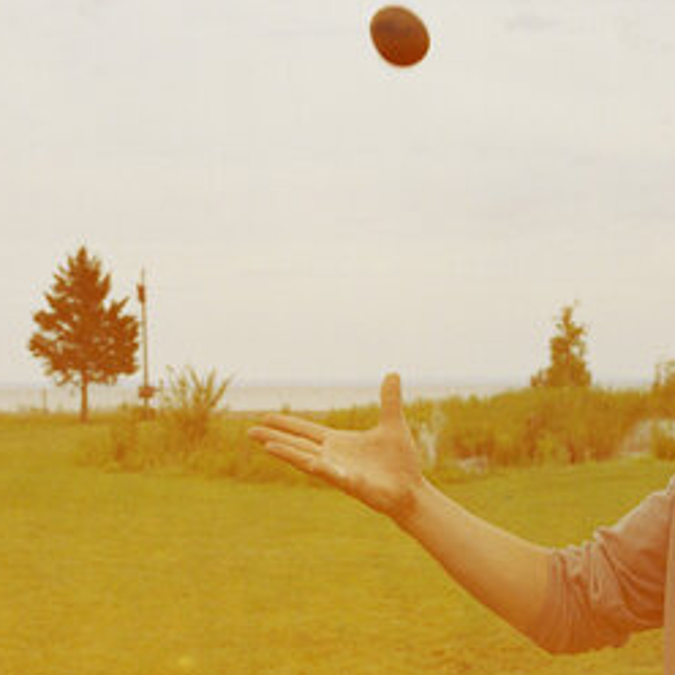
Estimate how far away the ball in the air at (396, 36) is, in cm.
365.4
